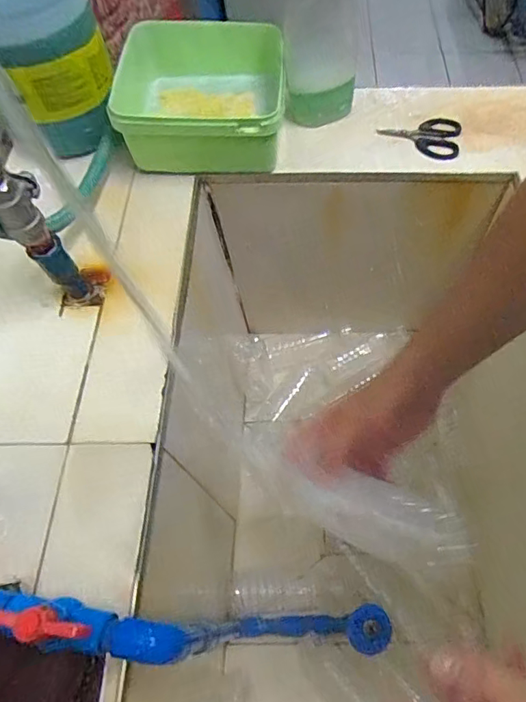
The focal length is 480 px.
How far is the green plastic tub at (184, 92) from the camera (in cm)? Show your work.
Opposite edges: (109, 98), (284, 97)
True span ≈ 22.0 cm
Span in the image = √((284 − 109)² + (98 − 97)²) = 175 px
Depth = focal length × true span ÷ span in the image = 480 × 22.0 ÷ 175 = 60.3 cm
